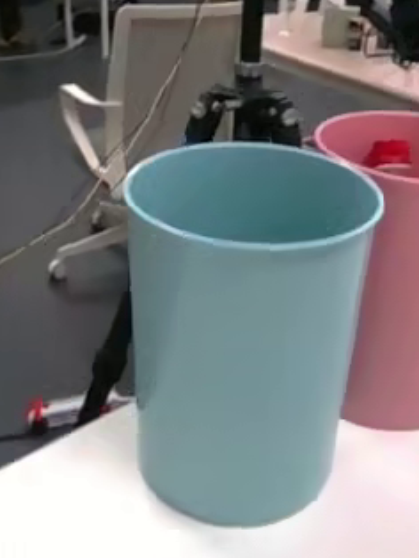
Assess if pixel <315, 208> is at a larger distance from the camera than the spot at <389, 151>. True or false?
False
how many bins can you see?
Two bins.
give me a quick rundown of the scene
An open light blue bin stands on a white surface, with a pink one partly in view behind it on the right that has something red inside. Behind them are a black tripod-like stand, a light-coloured office chair and a dark floor. Another table with some items on it is at the upper right.
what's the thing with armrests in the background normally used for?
It's a chair, used for sitting on.
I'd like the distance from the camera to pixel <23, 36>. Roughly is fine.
Looks like 5515 mm.
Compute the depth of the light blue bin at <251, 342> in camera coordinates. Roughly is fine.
Roughly 404 mm.
